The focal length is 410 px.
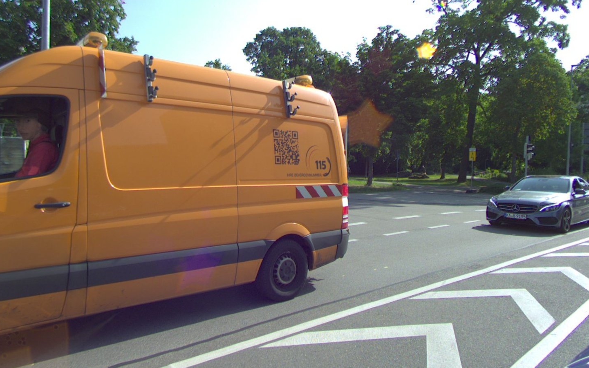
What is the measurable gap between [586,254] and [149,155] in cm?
796

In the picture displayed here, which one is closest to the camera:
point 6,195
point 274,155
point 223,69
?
point 6,195

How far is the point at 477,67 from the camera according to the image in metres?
31.9

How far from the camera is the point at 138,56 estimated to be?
3.68m

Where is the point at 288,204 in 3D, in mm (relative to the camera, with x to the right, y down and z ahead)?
(-78, 234, 4747)

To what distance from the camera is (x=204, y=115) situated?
13.4 ft

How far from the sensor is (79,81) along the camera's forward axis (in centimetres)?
326

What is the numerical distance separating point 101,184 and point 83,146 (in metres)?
0.34

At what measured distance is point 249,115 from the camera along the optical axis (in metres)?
4.50

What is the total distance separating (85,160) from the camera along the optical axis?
322 centimetres

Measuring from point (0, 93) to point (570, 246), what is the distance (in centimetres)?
992

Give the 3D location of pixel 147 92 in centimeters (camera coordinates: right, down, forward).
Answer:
(-139, -83, 367)

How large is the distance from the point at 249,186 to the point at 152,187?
112 cm

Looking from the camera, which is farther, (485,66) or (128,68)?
(485,66)

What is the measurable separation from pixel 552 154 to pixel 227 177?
1474 inches

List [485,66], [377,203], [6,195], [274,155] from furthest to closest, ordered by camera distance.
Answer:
[485,66]
[377,203]
[274,155]
[6,195]

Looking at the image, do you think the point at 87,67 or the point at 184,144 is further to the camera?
the point at 184,144

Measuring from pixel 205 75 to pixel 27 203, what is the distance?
207 cm

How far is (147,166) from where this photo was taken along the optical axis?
11.9ft

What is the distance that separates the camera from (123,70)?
3.53 m

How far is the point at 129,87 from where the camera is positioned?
11.6 feet

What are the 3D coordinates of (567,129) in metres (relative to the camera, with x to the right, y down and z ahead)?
(20.74, -4.09, 33.32)

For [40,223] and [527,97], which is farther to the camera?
[527,97]
